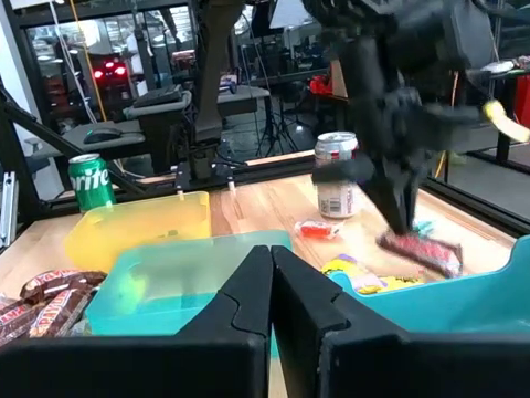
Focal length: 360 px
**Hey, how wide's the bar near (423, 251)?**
Roughly 3.0 cm.

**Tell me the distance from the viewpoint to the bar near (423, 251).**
About 38.1 cm from the camera.

